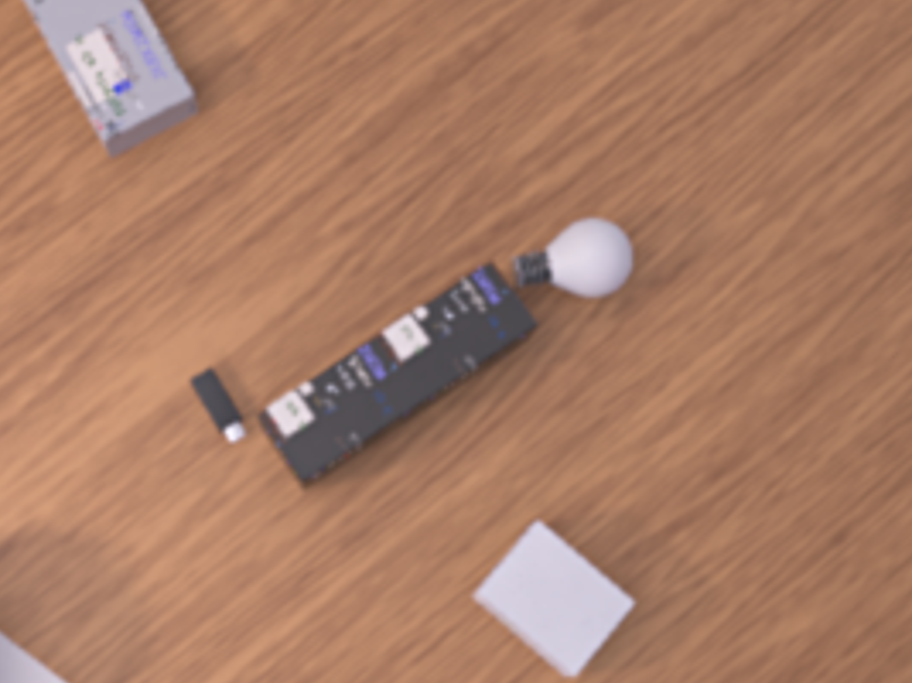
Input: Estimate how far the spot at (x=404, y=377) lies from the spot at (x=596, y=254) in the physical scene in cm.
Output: 11.0 centimeters
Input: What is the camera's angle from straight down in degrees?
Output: 14°
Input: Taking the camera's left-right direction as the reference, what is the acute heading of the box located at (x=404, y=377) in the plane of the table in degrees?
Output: 35°
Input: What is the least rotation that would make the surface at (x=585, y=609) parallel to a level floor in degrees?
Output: 0°
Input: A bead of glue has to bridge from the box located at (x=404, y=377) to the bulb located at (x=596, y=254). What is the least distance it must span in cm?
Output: 0.7 centimeters
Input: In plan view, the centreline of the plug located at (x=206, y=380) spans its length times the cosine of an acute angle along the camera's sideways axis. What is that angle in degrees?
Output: 58°
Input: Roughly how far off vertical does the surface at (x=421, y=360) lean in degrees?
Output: 90°
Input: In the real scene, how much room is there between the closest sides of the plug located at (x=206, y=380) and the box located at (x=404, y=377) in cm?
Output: 0.7 centimeters
